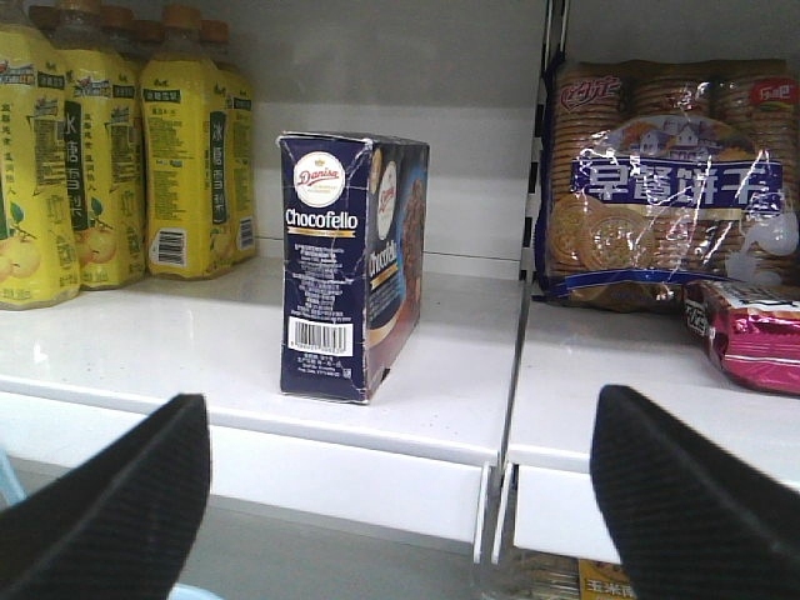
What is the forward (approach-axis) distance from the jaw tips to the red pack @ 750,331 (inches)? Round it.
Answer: Roughly 7 in ahead of the tips.
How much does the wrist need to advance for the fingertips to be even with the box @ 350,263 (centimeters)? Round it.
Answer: About 15 cm along the axis.
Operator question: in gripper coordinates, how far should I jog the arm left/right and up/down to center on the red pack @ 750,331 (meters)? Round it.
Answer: It's 0.17 m right and 0.06 m down.
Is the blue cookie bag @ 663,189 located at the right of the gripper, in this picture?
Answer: yes
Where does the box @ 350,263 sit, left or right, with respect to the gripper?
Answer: I'm going with left.
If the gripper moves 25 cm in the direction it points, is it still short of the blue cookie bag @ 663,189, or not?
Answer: yes
